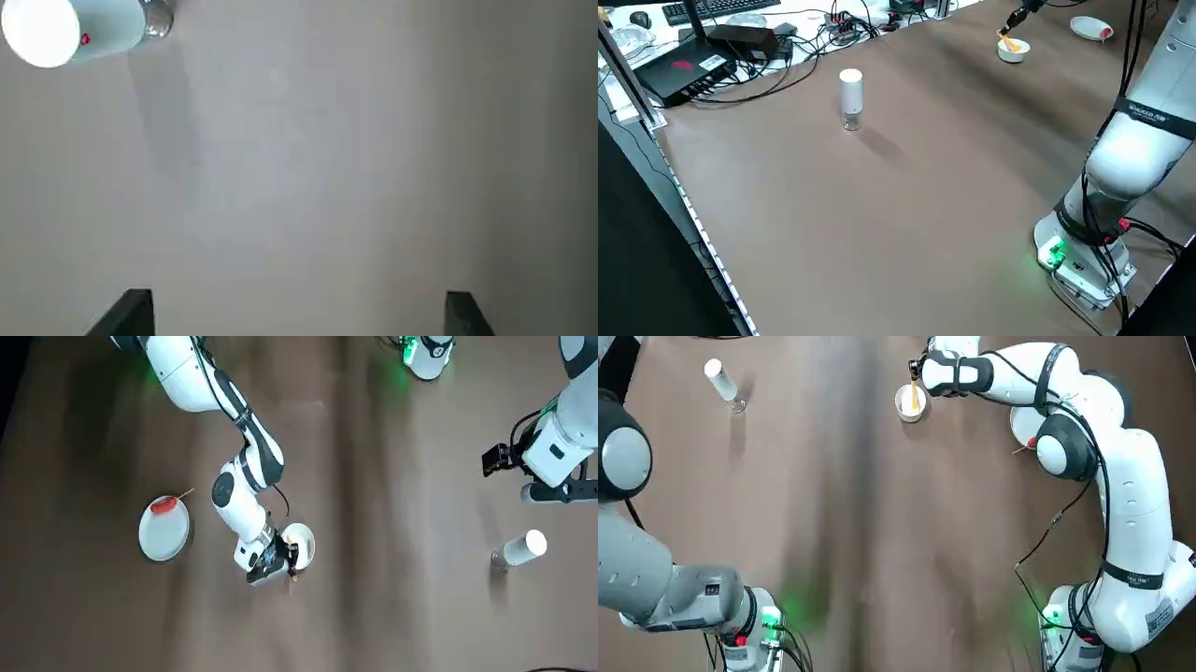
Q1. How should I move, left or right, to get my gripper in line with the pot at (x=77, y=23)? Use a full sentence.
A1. Compared with the jaws, the pot at (x=77, y=23) is off to the left.

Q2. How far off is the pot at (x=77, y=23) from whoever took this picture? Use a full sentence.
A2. In this image, the depth of the pot at (x=77, y=23) is roughly 0.349 m.

